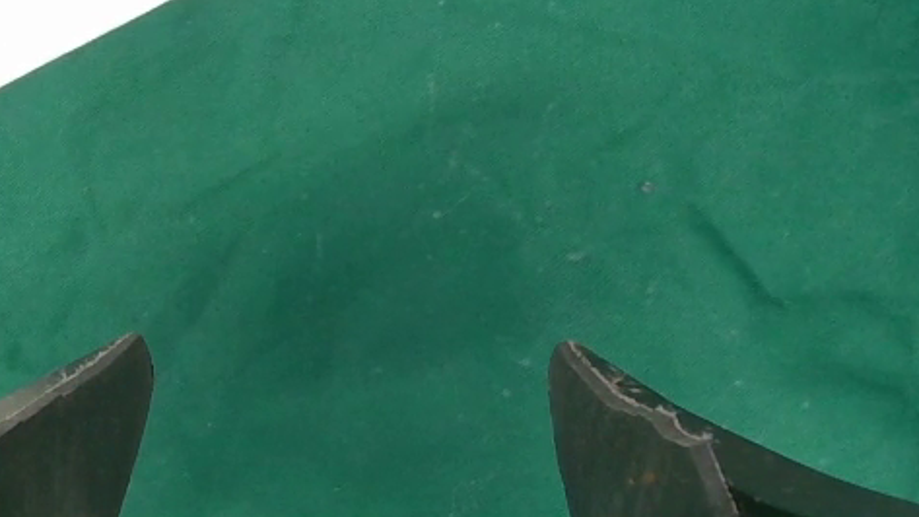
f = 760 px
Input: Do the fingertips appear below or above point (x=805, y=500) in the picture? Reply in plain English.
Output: In the picture, the fingertips are above point (x=805, y=500).
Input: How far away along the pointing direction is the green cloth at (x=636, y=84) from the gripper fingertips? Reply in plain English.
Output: Roughly 4 inches ahead of the tips.
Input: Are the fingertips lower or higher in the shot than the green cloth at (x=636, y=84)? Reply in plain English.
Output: The fingertips are lower in the shot.
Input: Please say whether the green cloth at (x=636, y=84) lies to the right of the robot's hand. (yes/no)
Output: yes
